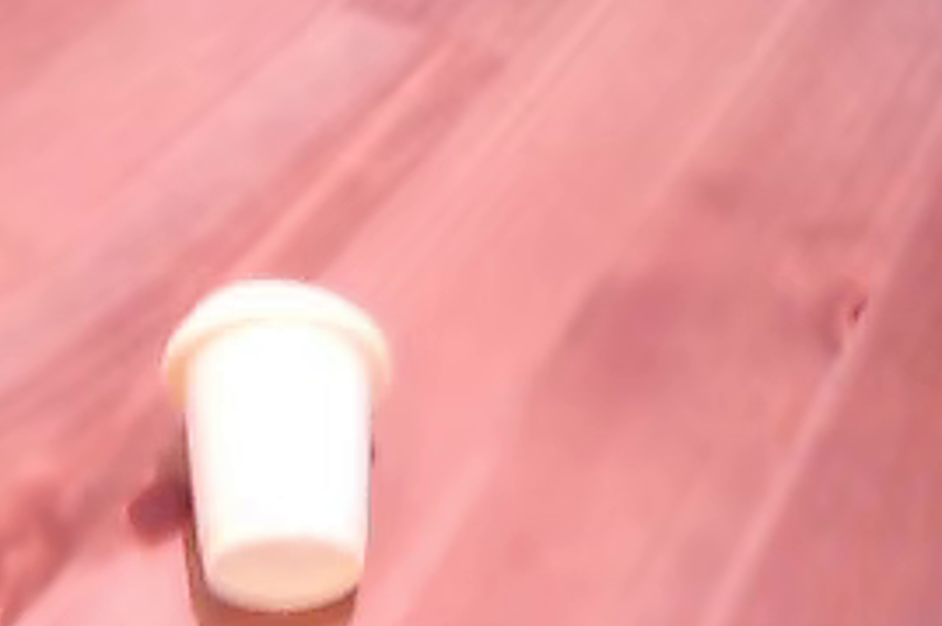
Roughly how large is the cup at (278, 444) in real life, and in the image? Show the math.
Actual size ≈ 5.1 cm
Edge pixels: (278, 281), (278, 610)
Size in pixels = 610 - 281 = 329 px
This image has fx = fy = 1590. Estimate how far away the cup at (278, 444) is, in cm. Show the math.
Distance from the camera = focal length × actual size / size in pixels = 1590 × 5.1 / 329 = 24.6 cm
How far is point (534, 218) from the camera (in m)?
0.31
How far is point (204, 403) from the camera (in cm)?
24.5
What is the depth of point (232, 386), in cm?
24.3
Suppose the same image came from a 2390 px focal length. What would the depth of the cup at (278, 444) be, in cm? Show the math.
Distance from the camera = focal length × actual size / size in pixels = 2390 × 5.1 / 329 = 37.0 cm
